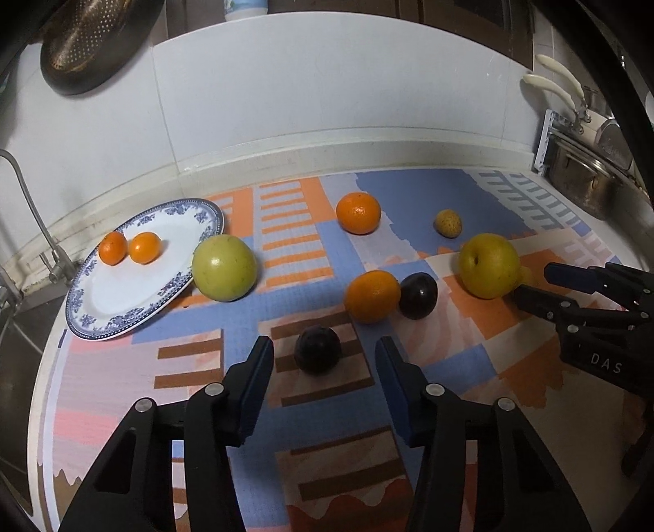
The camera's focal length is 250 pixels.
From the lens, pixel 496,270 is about 0.14 m away.
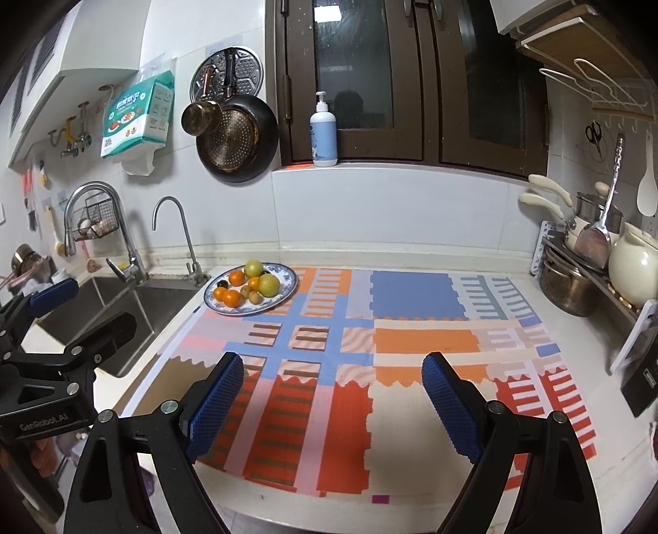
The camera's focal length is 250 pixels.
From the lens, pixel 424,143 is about 0.53 m away.
